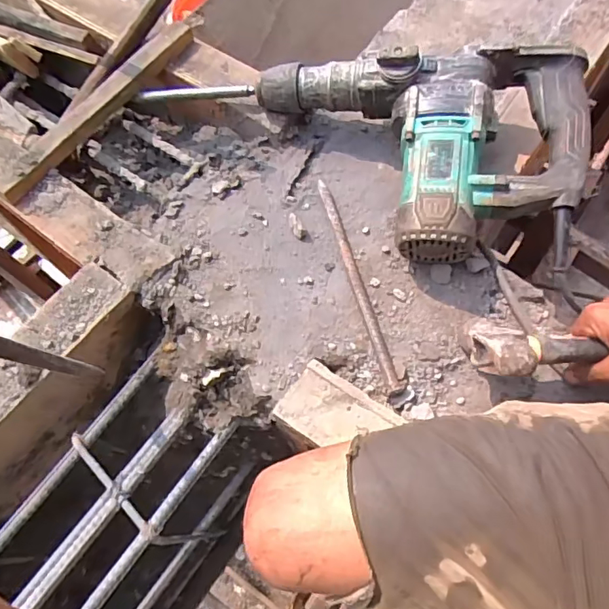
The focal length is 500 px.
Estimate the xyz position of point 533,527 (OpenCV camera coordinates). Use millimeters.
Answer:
(158, 154, 347)

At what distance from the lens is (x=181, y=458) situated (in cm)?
64.7

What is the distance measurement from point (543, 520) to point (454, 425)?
0.290ft

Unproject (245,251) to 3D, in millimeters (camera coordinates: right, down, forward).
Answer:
(-67, -61, 580)

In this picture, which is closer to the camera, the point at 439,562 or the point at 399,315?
the point at 439,562

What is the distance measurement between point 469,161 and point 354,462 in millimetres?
317

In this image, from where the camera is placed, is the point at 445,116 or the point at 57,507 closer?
the point at 445,116

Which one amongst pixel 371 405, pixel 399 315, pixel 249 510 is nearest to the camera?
pixel 249 510

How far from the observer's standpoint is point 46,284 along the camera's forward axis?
168.4 centimetres

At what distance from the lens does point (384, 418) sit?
19.04 inches

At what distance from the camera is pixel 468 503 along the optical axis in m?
0.362

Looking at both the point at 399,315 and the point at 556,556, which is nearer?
the point at 556,556

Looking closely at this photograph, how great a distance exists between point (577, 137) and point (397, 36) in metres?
0.328

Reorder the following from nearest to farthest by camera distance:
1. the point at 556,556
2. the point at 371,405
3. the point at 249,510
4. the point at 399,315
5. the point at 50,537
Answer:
the point at 556,556 < the point at 249,510 < the point at 371,405 < the point at 399,315 < the point at 50,537

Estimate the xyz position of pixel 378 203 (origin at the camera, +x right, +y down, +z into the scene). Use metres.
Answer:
(0.088, -0.119, 0.599)

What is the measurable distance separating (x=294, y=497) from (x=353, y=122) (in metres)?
0.460

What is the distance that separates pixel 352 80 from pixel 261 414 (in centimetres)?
38.0

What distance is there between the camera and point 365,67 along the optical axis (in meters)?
0.558

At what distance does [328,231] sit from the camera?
58.9cm

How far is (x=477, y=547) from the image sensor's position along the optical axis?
1.163ft

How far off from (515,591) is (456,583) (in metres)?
0.039

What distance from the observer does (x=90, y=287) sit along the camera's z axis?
1.801ft

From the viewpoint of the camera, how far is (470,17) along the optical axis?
2.326 ft
